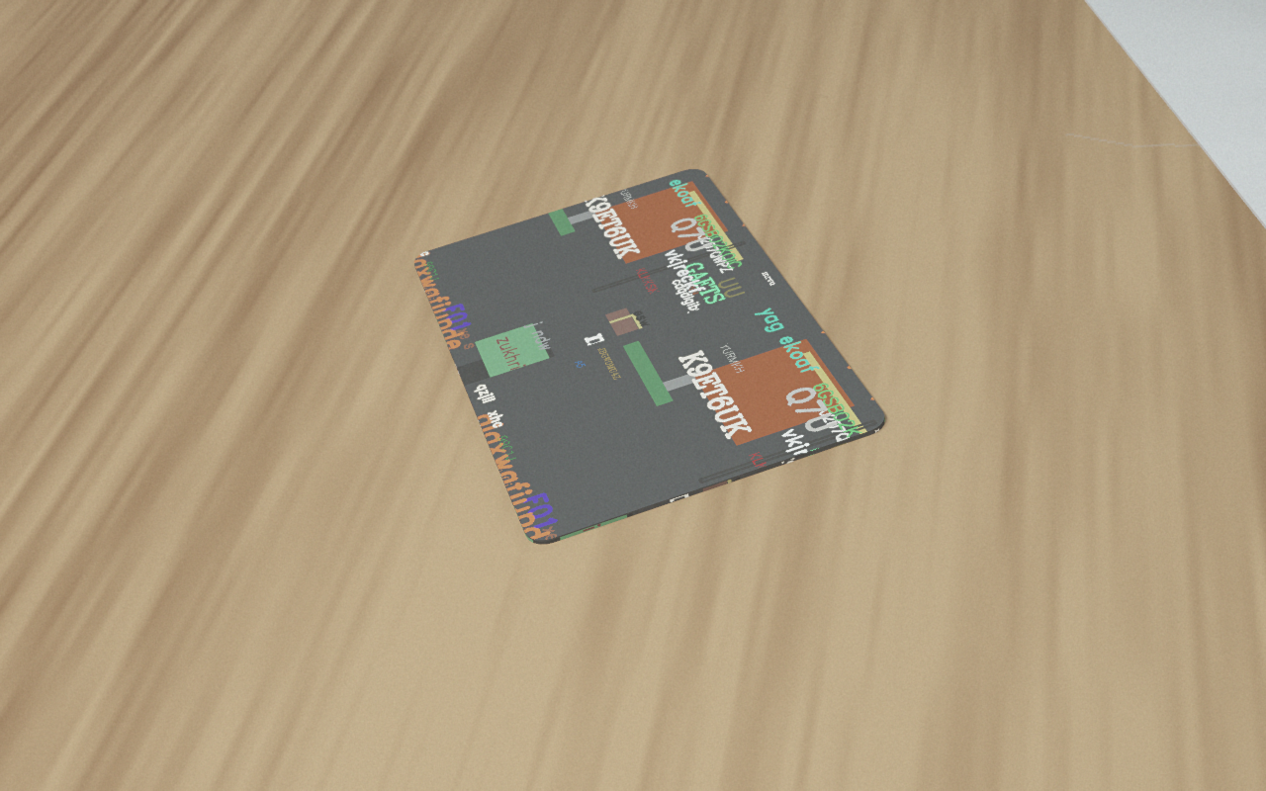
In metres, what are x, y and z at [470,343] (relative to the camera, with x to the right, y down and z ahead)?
(-0.026, -0.008, 0.301)

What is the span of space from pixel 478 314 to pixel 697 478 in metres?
0.06

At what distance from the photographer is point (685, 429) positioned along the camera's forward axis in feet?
0.89

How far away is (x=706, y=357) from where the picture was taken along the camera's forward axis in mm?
286

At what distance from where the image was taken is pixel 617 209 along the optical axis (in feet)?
1.07

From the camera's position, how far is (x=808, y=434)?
0.873 ft

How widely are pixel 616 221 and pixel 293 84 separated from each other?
0.10 m

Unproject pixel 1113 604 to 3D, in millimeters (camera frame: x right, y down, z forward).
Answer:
(59, 26, 230)

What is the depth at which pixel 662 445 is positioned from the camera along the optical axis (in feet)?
0.89

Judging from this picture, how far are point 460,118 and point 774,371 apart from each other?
11.6cm

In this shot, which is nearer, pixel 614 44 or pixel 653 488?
pixel 653 488

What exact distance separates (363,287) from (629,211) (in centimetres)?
4.8

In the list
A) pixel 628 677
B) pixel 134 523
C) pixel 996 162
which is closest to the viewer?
pixel 628 677

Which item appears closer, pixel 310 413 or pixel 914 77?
pixel 310 413

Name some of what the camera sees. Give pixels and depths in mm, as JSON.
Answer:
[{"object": "card", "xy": [636, 355], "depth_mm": 290}]

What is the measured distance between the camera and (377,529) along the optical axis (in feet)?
0.88

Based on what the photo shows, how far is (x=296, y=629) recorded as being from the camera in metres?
0.25

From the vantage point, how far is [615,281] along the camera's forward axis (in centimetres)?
30.8
